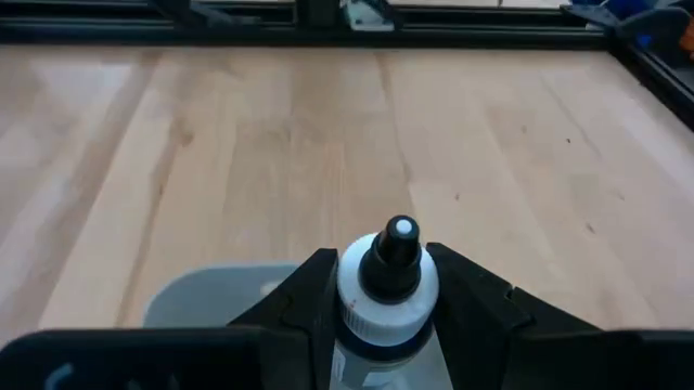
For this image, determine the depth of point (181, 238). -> 23.6 centimeters
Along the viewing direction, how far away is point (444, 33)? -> 40.4 centimeters
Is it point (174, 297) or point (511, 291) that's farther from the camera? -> Point (174, 297)
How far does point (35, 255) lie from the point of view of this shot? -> 22.2 centimeters
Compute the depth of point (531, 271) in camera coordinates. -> 23.9 centimeters
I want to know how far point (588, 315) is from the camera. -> 22.1 centimeters
